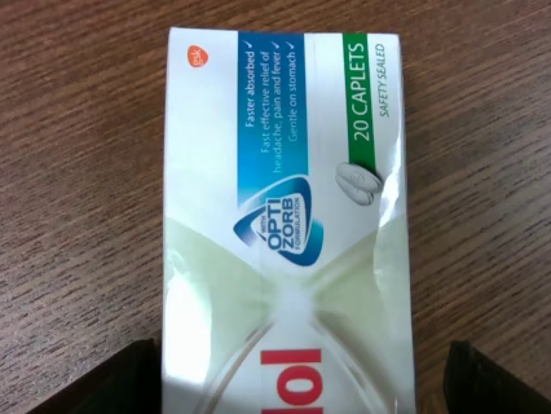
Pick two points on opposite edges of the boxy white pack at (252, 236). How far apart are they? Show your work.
Actual size ≈ 4.9 cm
Edge pixels: (164, 236), (406, 236)
Size in the image = 406 − 164 = 242 px
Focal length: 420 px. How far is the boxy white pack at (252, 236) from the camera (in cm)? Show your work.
Depth = focal length × actual size / size in the image = 420 × 4.9 / 242 = 8.5 cm
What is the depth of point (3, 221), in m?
0.10
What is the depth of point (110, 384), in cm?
7.3
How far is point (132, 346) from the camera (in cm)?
8.7
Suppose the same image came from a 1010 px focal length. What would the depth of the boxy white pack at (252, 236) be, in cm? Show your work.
Depth = focal length × actual size / size in the image = 1010 × 4.9 / 242 = 20.5 cm
